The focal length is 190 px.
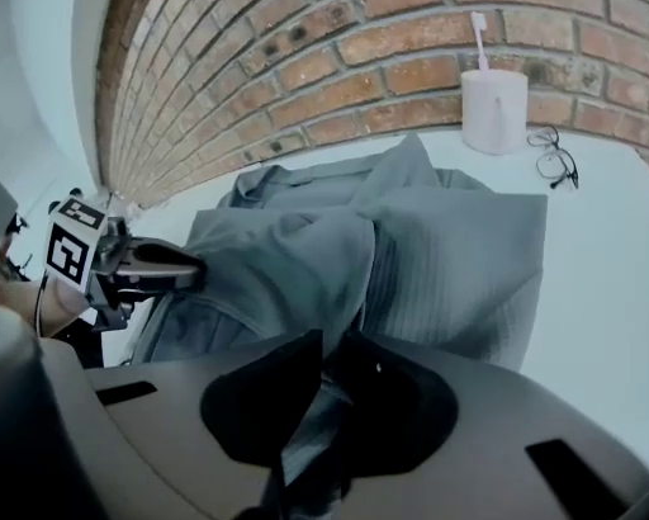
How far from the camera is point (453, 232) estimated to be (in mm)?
127

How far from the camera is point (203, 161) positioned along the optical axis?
1.787 ft

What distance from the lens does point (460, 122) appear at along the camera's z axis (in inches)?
8.43

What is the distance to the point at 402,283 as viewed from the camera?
127 millimetres

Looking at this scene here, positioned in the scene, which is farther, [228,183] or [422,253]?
[228,183]

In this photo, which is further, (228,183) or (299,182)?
(228,183)

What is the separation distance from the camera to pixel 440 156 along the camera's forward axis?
8.18 inches

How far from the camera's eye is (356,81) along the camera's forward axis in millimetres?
227

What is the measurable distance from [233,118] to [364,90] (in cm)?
31.9

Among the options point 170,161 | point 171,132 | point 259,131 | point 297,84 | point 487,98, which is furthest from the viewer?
point 170,161

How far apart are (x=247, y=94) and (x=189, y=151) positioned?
0.383m

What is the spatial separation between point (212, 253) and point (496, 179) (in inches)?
14.34

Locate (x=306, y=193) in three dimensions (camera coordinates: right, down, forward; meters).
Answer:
(-0.027, -0.098, 0.270)

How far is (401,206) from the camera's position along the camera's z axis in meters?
0.147

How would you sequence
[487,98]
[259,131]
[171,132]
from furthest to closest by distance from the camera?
1. [171,132]
2. [259,131]
3. [487,98]

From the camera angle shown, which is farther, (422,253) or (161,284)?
(161,284)

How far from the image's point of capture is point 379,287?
132mm

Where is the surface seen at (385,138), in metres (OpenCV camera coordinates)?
(0.107, -0.210, 0.286)

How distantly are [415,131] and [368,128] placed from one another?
0.083 metres

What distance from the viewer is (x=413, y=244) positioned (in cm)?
13.3

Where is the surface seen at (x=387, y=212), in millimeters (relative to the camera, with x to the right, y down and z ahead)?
(52, -39, 149)

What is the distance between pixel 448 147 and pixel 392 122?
111 mm

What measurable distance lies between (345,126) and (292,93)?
4.72 inches
